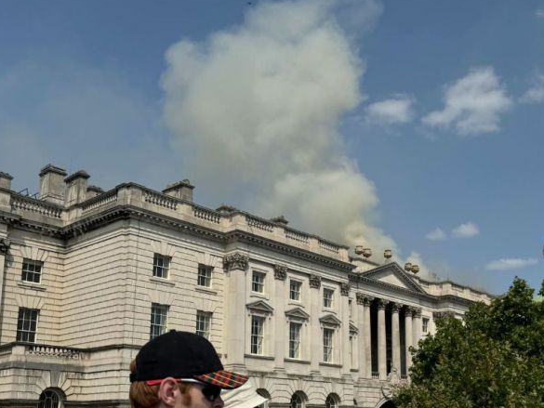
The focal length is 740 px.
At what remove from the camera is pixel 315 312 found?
49906mm

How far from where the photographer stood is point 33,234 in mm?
43473

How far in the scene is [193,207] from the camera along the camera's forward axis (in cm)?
4542

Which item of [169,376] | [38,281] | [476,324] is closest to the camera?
[169,376]

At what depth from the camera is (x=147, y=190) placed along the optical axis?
43.2 m

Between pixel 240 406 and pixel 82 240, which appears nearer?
pixel 240 406

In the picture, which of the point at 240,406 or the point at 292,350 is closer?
the point at 240,406

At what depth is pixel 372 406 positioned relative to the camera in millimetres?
54761

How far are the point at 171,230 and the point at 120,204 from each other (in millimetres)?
3430

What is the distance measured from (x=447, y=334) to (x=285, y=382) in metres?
14.9

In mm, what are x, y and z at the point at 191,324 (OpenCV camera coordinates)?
(-4620, 6951, 43104)

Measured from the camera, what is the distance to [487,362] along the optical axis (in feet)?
83.1

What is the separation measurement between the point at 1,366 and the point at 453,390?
75.3 ft

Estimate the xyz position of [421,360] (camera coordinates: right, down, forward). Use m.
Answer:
(7.36, 7.69, 35.99)

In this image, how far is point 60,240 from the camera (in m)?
45.2

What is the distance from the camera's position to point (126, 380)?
3938cm

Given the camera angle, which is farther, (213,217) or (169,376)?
(213,217)

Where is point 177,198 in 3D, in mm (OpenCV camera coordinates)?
(-5586, -320, 44719)

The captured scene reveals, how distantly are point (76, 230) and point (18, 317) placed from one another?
5.90 m

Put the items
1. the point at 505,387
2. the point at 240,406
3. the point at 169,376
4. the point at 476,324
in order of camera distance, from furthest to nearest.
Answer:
the point at 476,324, the point at 505,387, the point at 240,406, the point at 169,376

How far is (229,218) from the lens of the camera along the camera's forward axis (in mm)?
46834

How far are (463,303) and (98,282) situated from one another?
35685 mm

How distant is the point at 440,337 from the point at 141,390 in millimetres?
33360
